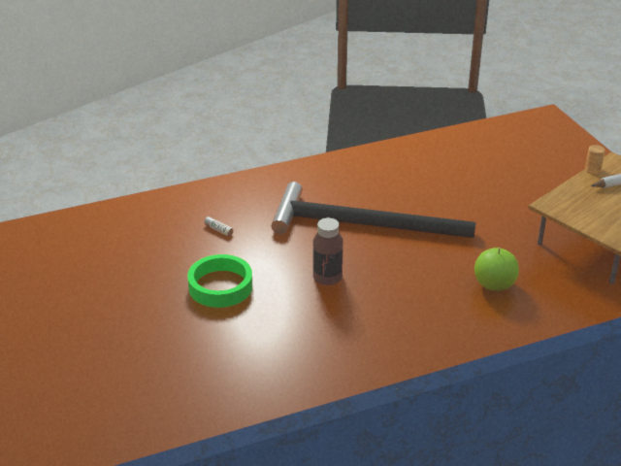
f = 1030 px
Q: Depth ordering question: the cylinder at (595,159) in front of the surface at (315,3) relative to the camera? Answer yes or no.
A: Yes
Q: Depth ordering question: the bottle at (328,252) in front of the surface at (448,43) relative to the camera? Answer yes or no.
A: Yes
Q: Depth ordering question: the surface at (321,188) in front of the surface at (335,259) relative to the camera? Answer yes or no.
A: No
Q: Are the camera and the hammer at (363,216) separated by more than 0.7 metres? Answer yes or no.
A: Yes
Q: Is the battery at (218,226) less than 3.4 metres from the camera? Answer yes or no.
A: Yes
